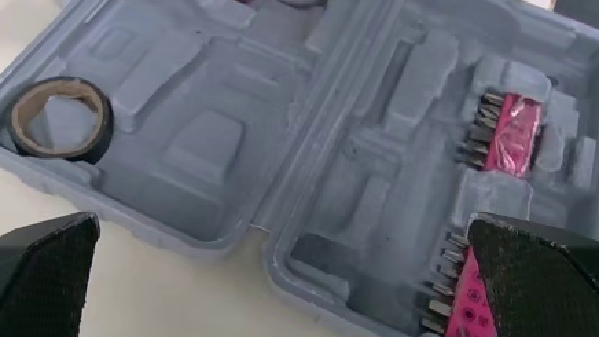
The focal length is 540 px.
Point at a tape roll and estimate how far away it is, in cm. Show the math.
Location: (80, 90)
Edges: (10, 112), (111, 123)
Apparent size = sqrt((111 - 10)**2 + (123 - 112)**2) = 102 px
Real size ~ 4.2 cm
Depth = focal length * real size / apparent size = 540 * 4.2 / 102 = 22.2 cm
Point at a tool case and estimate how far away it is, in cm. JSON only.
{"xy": [309, 121], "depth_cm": 22.8}
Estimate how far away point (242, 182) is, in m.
0.219
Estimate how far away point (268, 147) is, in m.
0.229
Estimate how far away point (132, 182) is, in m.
0.216
